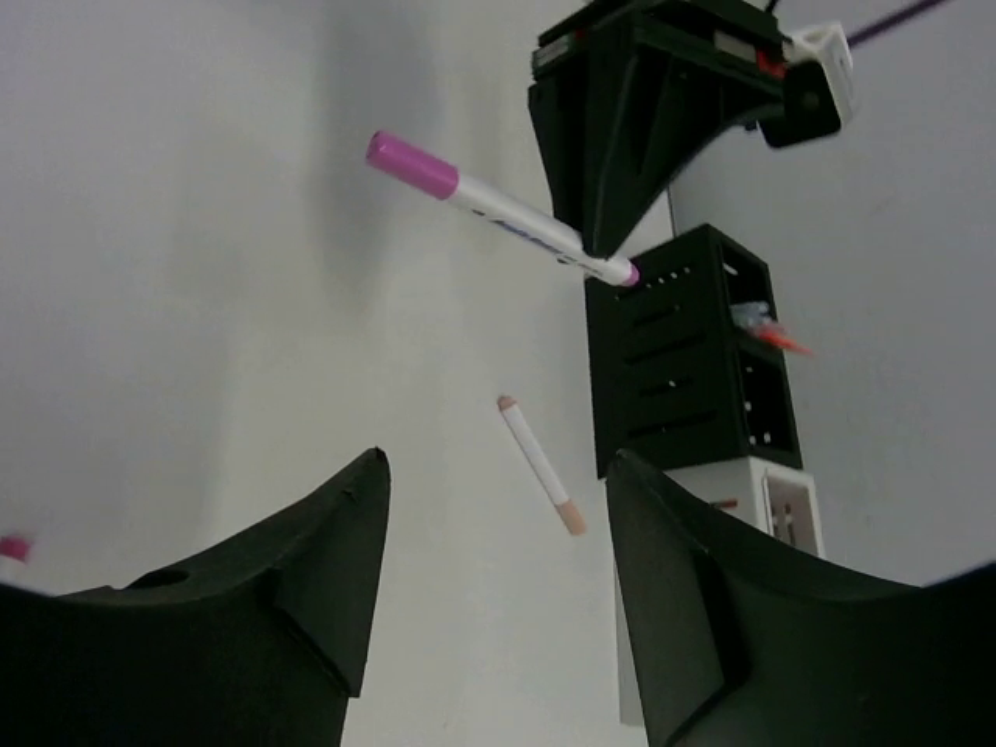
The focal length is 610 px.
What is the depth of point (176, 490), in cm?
29.5
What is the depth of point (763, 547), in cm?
9.0
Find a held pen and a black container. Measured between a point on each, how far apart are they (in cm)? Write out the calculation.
Held pen: pixel (490, 207), depth ≈ 22.4 cm
Black container: pixel (693, 350), depth ≈ 47.1 cm
Difference in the image plane ≈ 15.3 cm
Depth difference = 47.1 - 22.4 = 24.7 cm
Total distance = √(difference in the image plane² + depth difference²) = √(15.3² + 24.7²) = 29.1 cm
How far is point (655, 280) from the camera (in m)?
0.513
